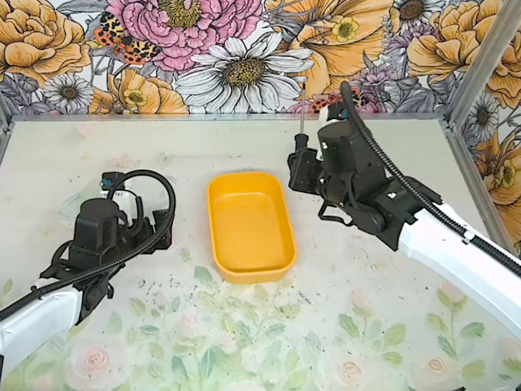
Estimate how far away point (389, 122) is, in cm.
124.4
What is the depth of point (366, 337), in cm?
87.8
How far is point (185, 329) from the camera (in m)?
0.89
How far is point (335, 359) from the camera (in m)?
0.86
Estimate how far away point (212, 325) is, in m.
0.90
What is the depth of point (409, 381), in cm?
82.8
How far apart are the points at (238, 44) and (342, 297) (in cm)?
60.2
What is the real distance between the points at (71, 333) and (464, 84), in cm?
107.6
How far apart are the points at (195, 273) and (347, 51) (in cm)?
62.2
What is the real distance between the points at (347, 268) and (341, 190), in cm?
39.1
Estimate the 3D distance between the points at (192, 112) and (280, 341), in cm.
63.8
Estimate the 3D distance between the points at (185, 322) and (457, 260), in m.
0.53
